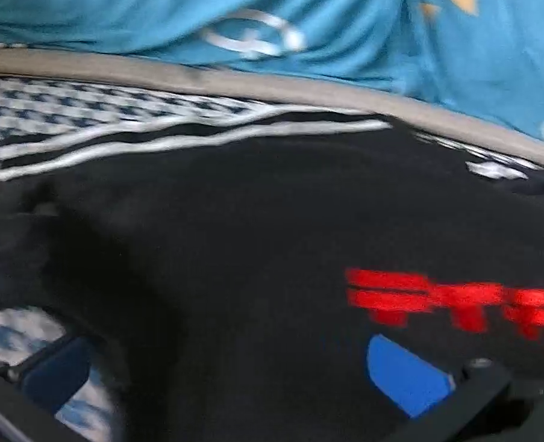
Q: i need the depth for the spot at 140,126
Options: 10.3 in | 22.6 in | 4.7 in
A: 10.3 in
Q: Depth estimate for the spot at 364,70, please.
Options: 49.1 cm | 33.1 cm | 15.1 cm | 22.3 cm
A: 33.1 cm
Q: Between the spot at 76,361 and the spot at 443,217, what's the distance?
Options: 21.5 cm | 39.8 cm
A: 21.5 cm
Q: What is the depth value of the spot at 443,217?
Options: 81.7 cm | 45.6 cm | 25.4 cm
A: 25.4 cm
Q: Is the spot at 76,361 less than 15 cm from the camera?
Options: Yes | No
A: Yes
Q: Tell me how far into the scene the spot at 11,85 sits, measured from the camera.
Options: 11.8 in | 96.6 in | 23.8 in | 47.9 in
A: 11.8 in
